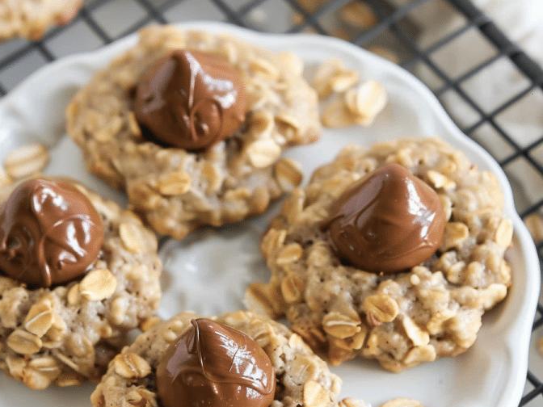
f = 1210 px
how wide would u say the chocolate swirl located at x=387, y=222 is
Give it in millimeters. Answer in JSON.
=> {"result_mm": 24}
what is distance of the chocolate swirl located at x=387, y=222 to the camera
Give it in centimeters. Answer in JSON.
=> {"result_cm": 25}
